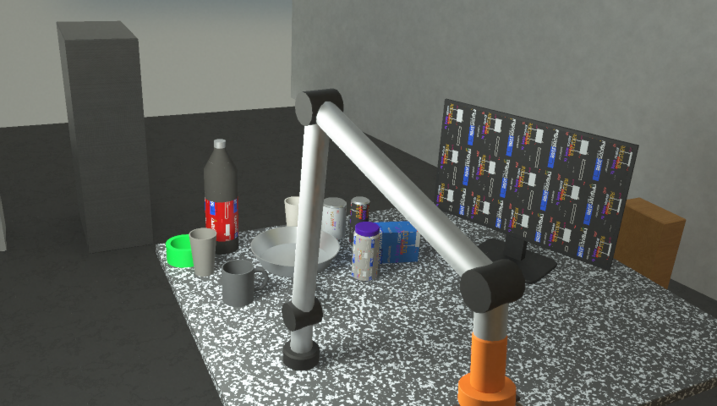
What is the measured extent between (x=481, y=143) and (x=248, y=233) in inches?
28.20

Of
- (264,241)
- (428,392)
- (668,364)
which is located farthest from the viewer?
(264,241)

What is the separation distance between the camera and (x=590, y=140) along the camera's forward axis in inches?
64.17

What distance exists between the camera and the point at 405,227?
1.825 meters

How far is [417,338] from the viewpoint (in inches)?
59.39

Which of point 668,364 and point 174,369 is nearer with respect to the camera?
point 668,364

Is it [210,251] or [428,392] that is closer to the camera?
[428,392]

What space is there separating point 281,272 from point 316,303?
1.257 ft

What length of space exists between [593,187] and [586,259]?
195 millimetres

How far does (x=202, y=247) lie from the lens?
5.474 feet

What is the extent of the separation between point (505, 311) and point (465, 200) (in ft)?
3.447

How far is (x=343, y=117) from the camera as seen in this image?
110.6cm

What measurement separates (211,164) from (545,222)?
891 millimetres

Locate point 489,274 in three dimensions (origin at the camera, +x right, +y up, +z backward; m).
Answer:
(0.170, -0.092, -0.864)

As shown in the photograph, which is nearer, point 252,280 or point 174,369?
point 252,280

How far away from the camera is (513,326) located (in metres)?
1.574

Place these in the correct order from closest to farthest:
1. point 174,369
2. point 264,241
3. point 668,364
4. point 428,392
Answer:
1. point 428,392
2. point 668,364
3. point 264,241
4. point 174,369

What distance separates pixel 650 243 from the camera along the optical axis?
100.78 inches

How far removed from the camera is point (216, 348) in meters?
1.436

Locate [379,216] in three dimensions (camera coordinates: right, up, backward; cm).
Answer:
(6.6, -4.2, -211.8)

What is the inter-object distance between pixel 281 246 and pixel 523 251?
0.676 m

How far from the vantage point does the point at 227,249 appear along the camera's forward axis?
182.3 centimetres

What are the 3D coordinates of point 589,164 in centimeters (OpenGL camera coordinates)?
(57.0, 9.5, -164.8)
